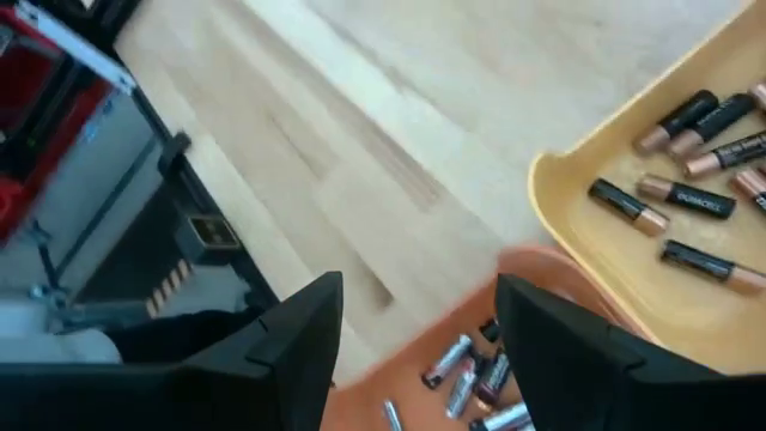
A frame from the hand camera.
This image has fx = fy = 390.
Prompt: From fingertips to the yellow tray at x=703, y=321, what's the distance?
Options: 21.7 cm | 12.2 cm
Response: 21.7 cm

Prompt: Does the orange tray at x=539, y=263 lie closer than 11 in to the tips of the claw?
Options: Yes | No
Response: Yes

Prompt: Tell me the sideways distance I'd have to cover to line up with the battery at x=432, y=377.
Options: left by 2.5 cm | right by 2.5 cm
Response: right by 2.5 cm

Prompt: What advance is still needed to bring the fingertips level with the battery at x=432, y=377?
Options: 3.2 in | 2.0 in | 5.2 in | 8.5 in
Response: 5.2 in

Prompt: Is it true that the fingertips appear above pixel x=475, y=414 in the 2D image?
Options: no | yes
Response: yes

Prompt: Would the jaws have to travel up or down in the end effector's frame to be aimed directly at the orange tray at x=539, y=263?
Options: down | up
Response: down

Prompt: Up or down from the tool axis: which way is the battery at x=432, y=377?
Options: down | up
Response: down

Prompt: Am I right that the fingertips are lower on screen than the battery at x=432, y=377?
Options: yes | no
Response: no

